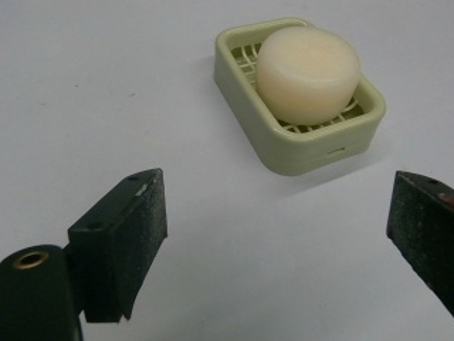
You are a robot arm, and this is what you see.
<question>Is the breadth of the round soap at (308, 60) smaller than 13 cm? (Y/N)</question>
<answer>Y</answer>
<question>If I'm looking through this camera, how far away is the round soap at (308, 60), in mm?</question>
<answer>Roughly 186 mm from the viewpoint.</answer>
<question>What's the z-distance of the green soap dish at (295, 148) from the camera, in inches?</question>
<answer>Its depth is about 7.2 in.</answer>
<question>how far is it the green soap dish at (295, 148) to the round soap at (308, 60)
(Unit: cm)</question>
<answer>Estimated: 5.5 cm.</answer>
